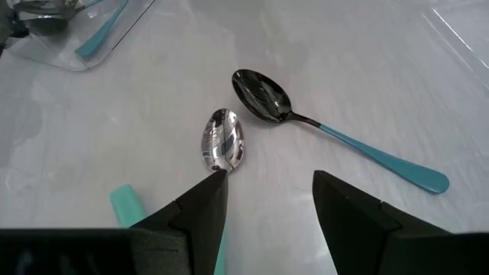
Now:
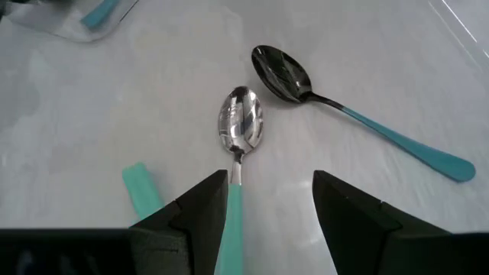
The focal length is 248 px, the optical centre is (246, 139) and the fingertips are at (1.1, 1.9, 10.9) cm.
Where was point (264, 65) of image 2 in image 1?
[243, 87]
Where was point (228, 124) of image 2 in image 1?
[210, 146]
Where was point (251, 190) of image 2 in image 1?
[234, 209]
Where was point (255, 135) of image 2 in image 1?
[236, 156]
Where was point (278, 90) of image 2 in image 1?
[258, 111]
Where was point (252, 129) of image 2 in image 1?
[233, 150]
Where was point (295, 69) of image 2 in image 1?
[272, 90]
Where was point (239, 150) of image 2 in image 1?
[221, 170]
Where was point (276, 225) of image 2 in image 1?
[259, 242]
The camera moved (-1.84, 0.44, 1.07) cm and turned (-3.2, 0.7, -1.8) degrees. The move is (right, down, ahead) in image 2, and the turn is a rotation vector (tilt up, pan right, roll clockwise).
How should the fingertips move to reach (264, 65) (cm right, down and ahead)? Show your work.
Same point in image 1: (243, 87)
Lens distortion: small
Without the rotation = (243, 87) rotated by (3.2, -0.7, 1.8) degrees = (242, 72)
Shift in x = 242 − 264 = -22 px
Pixels from centre = 242 − 246 = -4 px
Depth = (focal length × move right − pixels from centre × move ahead) ÷ shift = (248 × (-1.84) − (-4) × 1.07) ÷ (-22) = (-456.32 − (-4.28)) ÷ (-22) = -452.04 ÷ (-22) = 20.5 cm
Right of the camera = (x − centre x) × depth ÷ focal length = (264 − 246) × 20.5 ÷ 248 = 1.5 cm
Down from the camera = (y − centre y) × depth ÷ focal length = (65 − 139) × 20.5 ÷ 248 = -6.1 cm
Offset = (right, down, depth) − fingertips = (1.5, -6.1, 20.5) − (1.1, 1.9, 10.9) = (0.4, -8.0, 9.6) cm
If I closed now, would that point be between the fingertips? no
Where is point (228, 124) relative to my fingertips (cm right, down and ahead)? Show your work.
Same point in image 1: (210, 146)
Lens distortion: small
Without the rotation = (210, 146) rotated by (3.2, -0.7, 1.8) degrees = (207, 131)
Shift in x = 207 − 228 = -21 px
Pixels from centre = 207 − 246 = -39 px
Depth = (focal length × move right − pixels from centre × move ahead) ÷ shift = (248 × (-1.84) − (-39) × 1.07) ÷ (-21) = (-456.32 − (-41.73)) ÷ (-21) = -414.59 ÷ (-21) = 19.7 cm
Right of the camera = (x − centre x) × depth ÷ focal length = (228 − 246) × 19.7 ÷ 248 = -1.4 cm
Down from the camera = (y − centre y) × depth ÷ focal length = (124 − 139) × 19.7 ÷ 248 = -1.2 cm
Offset = (right, down, depth) − fingertips = (-1.4, -1.2, 19.7) − (1.1, 1.9, 10.9) = (-2.5, -3.1, 8.8) cm
If I closed now, would that point be between the fingertips? no
